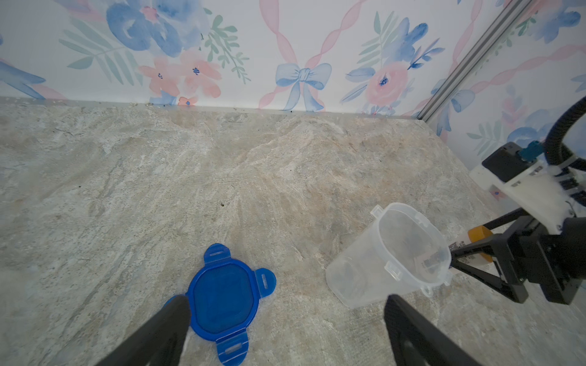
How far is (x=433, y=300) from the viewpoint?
0.321 meters

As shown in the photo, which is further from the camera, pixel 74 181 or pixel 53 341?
pixel 74 181

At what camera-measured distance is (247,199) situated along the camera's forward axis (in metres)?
0.339

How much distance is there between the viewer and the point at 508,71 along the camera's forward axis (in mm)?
536

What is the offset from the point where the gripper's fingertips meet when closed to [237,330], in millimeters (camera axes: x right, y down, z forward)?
(-58, 101, 136)

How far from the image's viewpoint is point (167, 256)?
0.857 feet

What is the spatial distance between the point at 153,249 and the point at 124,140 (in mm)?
198

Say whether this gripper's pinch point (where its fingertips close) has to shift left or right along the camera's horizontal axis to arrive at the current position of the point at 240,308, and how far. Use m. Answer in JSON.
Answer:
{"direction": "left", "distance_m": 0.058}

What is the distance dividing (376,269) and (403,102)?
630 millimetres

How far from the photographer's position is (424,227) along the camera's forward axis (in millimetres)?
215

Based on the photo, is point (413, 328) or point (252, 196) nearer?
point (413, 328)

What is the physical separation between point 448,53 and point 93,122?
2.758 ft

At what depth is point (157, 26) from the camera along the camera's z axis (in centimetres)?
34.5

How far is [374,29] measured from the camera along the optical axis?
0.461 m

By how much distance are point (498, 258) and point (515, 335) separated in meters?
0.229

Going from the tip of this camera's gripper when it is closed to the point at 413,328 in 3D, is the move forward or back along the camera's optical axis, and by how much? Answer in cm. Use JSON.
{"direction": "back", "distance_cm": 2.1}

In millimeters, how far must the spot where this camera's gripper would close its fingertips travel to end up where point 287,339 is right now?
192

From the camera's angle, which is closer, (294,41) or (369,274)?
(369,274)

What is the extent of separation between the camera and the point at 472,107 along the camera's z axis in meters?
0.609

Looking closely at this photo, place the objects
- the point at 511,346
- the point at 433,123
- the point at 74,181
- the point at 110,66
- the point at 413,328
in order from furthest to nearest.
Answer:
the point at 433,123
the point at 110,66
the point at 511,346
the point at 74,181
the point at 413,328

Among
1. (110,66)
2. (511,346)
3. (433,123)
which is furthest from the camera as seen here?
(433,123)

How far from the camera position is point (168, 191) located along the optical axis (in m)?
0.311

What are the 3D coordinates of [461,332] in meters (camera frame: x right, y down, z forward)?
(0.256, 0.203, 0.304)

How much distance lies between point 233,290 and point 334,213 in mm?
205

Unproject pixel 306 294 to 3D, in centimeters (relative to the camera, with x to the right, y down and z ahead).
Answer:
(2.4, 13.8, 27.9)

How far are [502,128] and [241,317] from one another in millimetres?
765

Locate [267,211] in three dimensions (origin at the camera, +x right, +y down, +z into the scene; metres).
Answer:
(-0.035, 0.039, 0.336)
